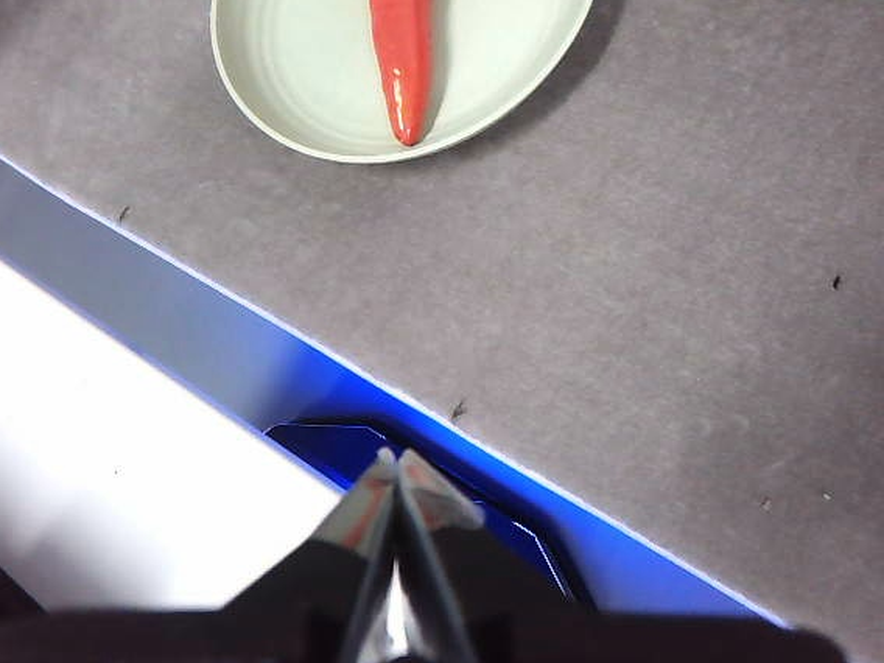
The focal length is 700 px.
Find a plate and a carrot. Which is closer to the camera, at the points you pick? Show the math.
Plate: pixel (294, 53), depth ≈ 38.0 cm
Carrot: pixel (397, 69), depth ≈ 33.8 cm
Compare the depths: 33.8 < 38.0
Closer to the camera: carrot
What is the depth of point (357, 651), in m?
0.088
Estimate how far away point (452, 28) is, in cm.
35.6
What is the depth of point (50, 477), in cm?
37.7
